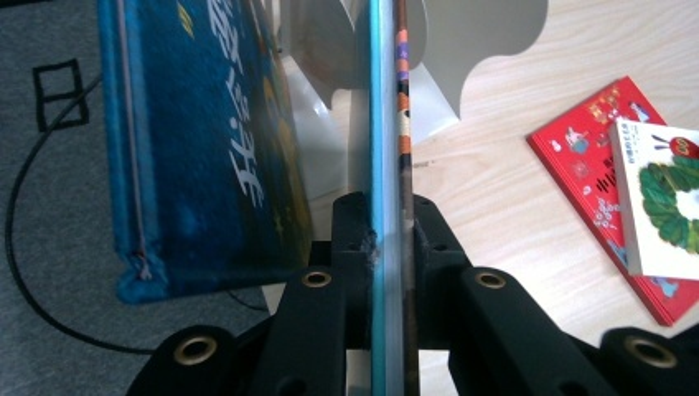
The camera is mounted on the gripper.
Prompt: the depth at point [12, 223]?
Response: About 35 inches

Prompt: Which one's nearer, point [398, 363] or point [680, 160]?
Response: Point [398, 363]

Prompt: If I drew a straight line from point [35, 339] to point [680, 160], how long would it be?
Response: About 50 inches

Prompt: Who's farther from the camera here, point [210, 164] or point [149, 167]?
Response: Point [210, 164]

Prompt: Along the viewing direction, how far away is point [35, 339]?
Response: About 33 inches

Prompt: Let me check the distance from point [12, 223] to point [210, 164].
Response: About 45 inches

